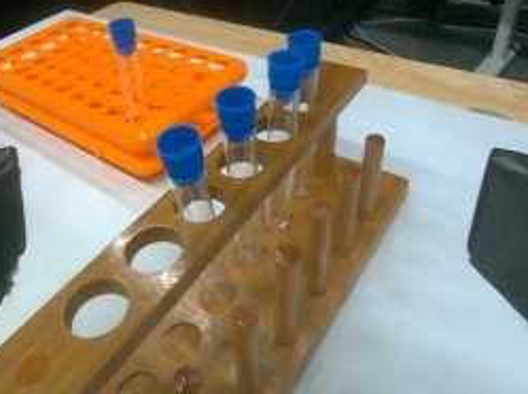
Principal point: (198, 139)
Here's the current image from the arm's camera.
Where in 3D space is the test tube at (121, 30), relative to the camera? Use the camera axes x forward, y right, z up and give the answer in centimetres.
[27.7, -4.6, 6.5]
